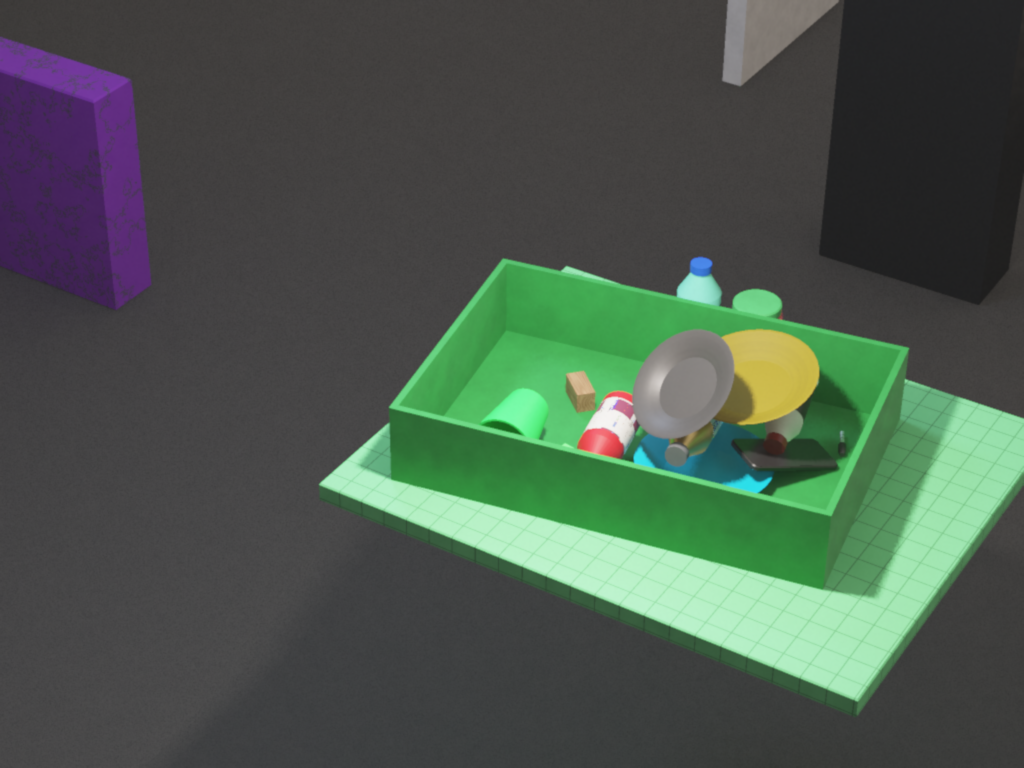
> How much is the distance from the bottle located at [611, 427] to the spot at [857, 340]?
about 38 cm
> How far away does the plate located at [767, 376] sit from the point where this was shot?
about 312 cm
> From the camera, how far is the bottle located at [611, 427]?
about 305 cm
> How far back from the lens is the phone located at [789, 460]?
about 309 cm
